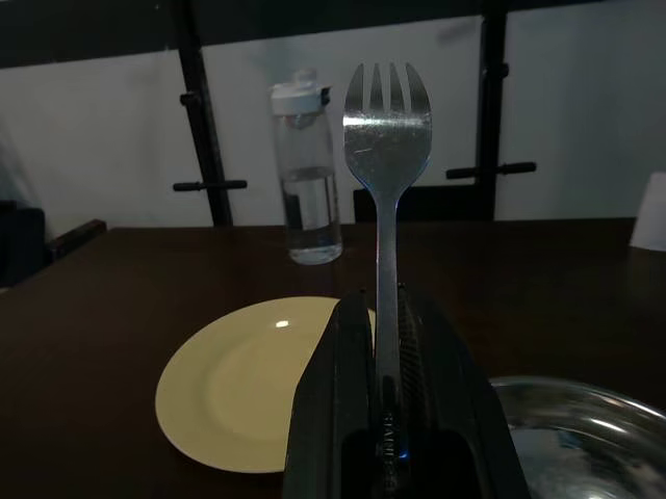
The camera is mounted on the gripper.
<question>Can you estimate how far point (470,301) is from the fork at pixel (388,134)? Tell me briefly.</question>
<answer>Close to 34.9 cm.</answer>
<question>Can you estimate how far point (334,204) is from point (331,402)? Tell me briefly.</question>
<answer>Close to 46.7 cm.</answer>
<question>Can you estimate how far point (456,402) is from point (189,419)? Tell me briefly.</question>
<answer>Close to 29.9 cm.</answer>
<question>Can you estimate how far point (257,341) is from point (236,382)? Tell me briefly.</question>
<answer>Close to 5.3 cm.</answer>
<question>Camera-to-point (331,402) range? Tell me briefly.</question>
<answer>That's 6.9 cm.</answer>
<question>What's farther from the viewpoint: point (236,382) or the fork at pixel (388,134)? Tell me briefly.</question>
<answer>Point (236,382) is deeper.</answer>
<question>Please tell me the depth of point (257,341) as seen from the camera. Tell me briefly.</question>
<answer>It's 40.2 cm away.</answer>
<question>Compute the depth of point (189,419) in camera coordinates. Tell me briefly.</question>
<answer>Roughly 31.8 cm from the viewpoint.</answer>
